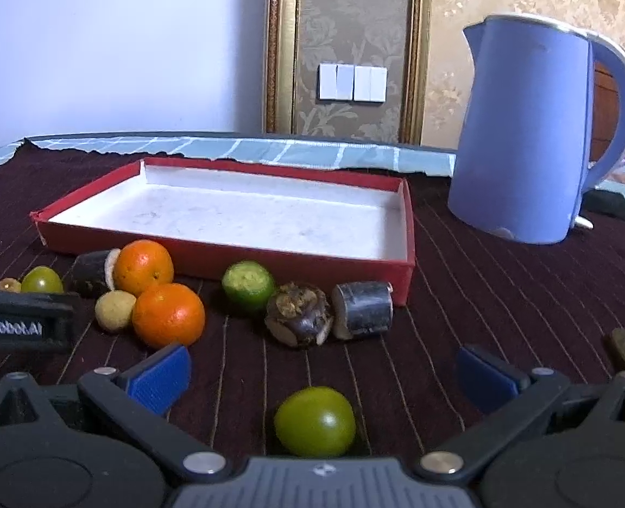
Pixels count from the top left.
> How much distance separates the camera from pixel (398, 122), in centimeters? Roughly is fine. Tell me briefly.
The estimated depth of pixel (398, 122) from the camera is 101 cm.
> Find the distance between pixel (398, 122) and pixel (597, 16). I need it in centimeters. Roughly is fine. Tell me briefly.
Pixel (398, 122) and pixel (597, 16) are 88 cm apart.
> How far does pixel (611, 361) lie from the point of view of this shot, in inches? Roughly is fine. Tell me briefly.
The range from the camera to pixel (611, 361) is 8 in.
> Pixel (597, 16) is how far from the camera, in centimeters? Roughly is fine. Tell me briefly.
Relative to the camera, pixel (597, 16) sits at a depth of 95 cm.
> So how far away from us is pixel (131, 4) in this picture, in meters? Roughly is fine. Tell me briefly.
Pixel (131, 4) is at a depth of 0.85 m.
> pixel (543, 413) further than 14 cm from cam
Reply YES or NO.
NO
